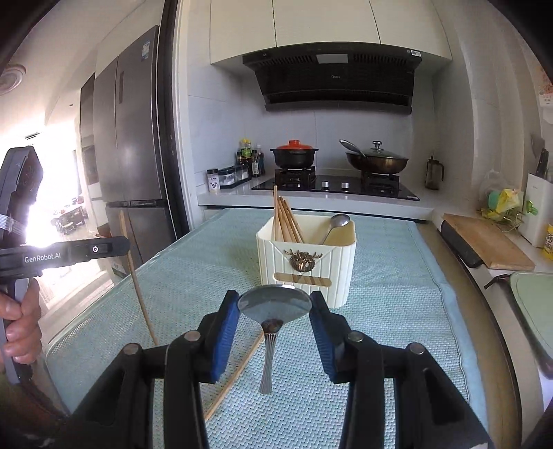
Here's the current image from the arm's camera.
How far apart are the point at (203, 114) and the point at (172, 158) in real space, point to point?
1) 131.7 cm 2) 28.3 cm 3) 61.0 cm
2) 28.3 cm
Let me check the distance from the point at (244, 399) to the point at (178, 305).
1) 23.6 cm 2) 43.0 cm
1) 23.6 cm
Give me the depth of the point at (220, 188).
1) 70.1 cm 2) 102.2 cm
2) 102.2 cm
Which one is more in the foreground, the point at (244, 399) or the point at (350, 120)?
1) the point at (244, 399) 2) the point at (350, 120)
1) the point at (244, 399)
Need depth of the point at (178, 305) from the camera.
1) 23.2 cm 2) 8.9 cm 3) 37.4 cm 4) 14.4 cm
3) 37.4 cm
